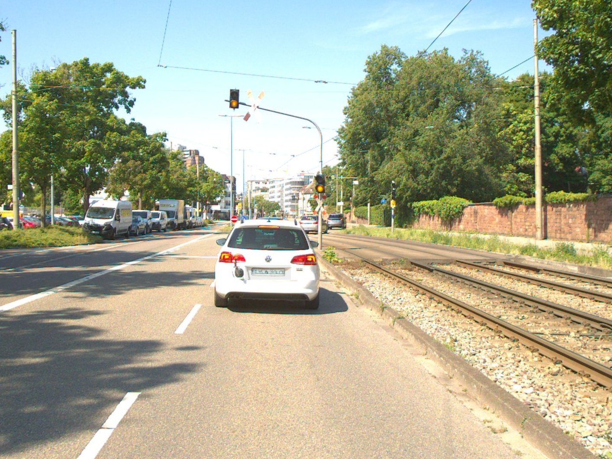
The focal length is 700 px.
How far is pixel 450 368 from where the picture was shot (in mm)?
7259

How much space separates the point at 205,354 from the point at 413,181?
6202 centimetres

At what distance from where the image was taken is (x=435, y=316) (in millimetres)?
10900

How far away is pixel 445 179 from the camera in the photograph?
2665 inches

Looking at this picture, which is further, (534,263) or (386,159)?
(386,159)

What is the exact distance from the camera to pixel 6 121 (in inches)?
1493

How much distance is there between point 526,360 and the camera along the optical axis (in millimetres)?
7779

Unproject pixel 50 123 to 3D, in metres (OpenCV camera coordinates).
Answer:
(-14.58, -5.74, 39.10)

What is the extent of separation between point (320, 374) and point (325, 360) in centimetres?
67

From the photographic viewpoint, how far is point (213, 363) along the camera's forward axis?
23.6 ft

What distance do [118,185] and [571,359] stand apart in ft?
185

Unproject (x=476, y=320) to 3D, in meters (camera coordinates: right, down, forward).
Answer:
(2.59, 1.31, 10.71)

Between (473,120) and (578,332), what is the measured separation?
63232 mm

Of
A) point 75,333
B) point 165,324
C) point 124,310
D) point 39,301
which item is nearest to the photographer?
point 75,333

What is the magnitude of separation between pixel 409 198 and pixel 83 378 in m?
63.0

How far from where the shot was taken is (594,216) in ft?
103

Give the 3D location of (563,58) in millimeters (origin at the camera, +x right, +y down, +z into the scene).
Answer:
(9899, -6280, 27120)

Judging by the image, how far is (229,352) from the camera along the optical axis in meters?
7.76

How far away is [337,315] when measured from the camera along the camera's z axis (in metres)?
11.0

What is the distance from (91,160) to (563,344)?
43300 mm

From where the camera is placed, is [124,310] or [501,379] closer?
[501,379]

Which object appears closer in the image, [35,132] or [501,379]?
[501,379]

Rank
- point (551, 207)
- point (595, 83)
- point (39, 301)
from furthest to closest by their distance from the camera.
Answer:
point (551, 207) → point (595, 83) → point (39, 301)
